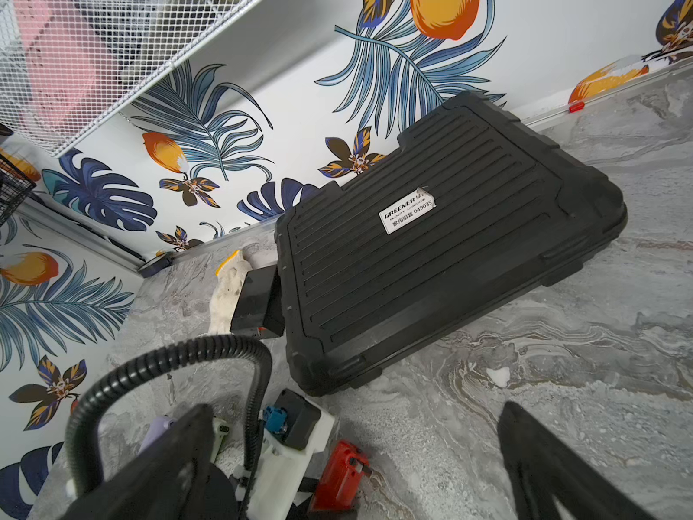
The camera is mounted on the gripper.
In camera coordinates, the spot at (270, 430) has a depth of 254 mm.
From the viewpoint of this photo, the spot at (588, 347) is 264 mm away.
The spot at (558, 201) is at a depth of 263 mm.
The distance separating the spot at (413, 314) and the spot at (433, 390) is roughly 90 mm.
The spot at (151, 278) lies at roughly 788 mm from the camera.
